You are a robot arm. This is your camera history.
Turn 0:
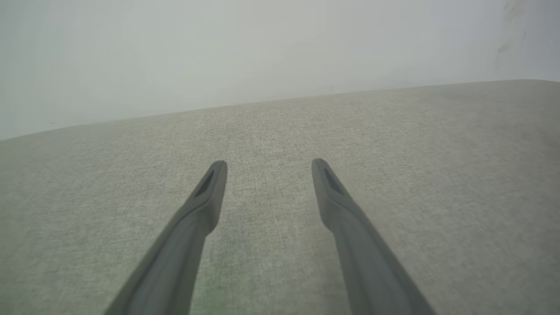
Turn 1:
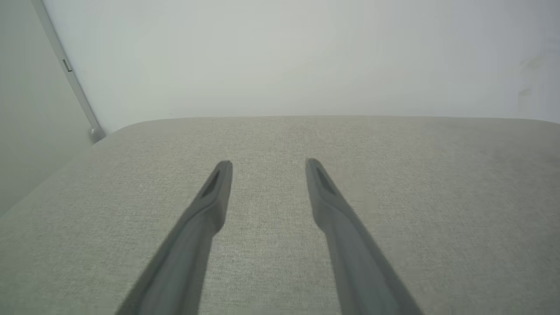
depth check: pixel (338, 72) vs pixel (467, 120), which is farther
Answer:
pixel (338, 72)
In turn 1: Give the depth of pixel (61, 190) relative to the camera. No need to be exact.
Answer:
about 294 millimetres
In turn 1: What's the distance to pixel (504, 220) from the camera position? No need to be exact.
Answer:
about 227 millimetres
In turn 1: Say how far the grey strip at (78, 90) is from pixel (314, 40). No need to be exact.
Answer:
about 772 millimetres
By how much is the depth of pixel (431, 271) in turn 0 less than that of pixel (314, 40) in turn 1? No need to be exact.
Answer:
463 millimetres
